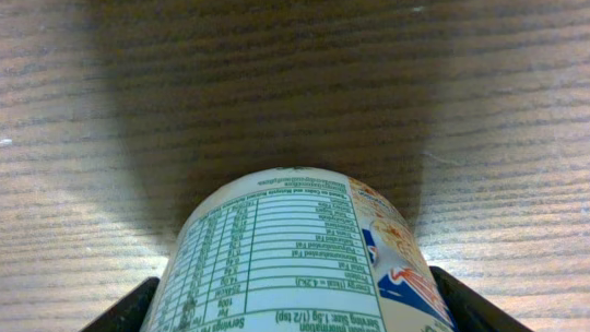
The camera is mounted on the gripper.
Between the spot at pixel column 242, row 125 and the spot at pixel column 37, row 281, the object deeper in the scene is the spot at pixel column 37, row 281.
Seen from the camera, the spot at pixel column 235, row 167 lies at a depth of 9.3 cm.
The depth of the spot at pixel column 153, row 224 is 10.1 cm.
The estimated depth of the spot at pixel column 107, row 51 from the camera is 7.8 cm.
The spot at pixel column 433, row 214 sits 10.1 cm from the camera.
